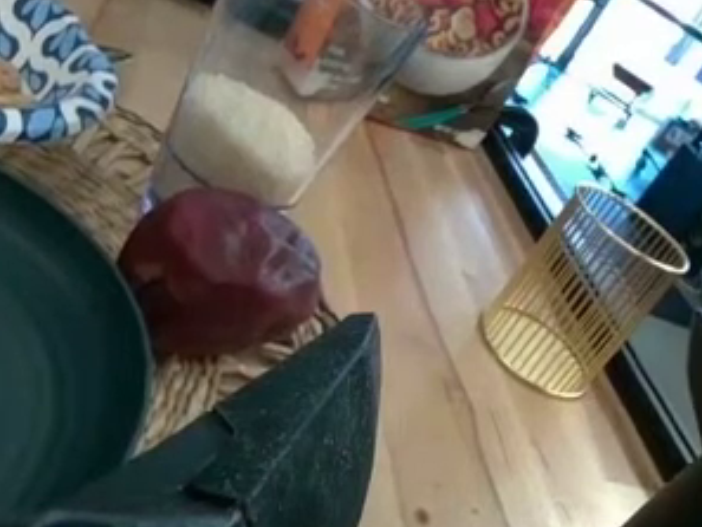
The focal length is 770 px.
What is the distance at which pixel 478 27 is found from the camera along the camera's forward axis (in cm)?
63.3

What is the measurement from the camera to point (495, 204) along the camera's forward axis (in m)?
0.638

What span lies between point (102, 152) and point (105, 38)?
0.483ft

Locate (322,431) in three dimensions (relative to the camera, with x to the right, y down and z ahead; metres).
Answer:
(-0.002, 0.017, 0.080)

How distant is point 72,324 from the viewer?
0.283 m

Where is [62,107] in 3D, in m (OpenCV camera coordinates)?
(-0.116, -0.065, 0.335)

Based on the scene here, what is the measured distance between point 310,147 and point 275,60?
0.148ft

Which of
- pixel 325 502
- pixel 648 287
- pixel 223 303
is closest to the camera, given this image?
pixel 325 502

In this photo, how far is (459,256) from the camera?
0.526 m

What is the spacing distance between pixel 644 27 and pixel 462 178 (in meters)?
4.310

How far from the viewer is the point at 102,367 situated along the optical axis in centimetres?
26.8

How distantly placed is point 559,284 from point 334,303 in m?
0.131

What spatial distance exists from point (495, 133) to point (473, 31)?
0.134 m

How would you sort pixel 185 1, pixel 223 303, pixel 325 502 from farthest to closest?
pixel 185 1 > pixel 223 303 > pixel 325 502

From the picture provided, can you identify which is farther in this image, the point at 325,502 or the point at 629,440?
the point at 629,440

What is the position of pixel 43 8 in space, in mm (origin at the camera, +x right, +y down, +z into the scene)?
(-154, -131, 416)

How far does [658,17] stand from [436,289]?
178.24 inches

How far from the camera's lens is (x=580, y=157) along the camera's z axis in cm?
398.0

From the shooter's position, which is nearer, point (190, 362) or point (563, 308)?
point (190, 362)

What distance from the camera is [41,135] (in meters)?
0.323

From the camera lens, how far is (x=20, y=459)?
0.243 meters

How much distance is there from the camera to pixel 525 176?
688 millimetres

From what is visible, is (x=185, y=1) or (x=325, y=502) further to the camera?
(x=185, y=1)
